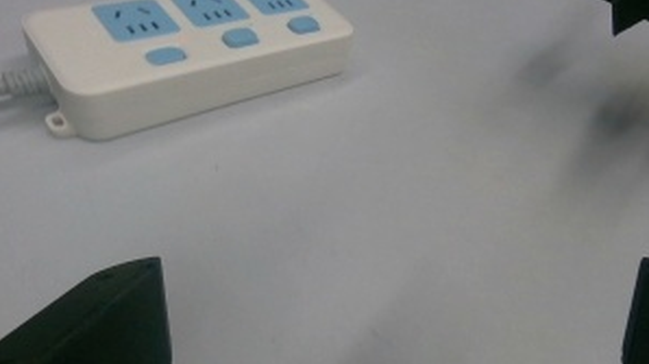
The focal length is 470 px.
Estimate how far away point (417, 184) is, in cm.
26.2
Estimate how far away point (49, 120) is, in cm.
22.1
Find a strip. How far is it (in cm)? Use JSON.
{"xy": [186, 49], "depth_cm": 23.8}
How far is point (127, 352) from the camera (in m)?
0.074
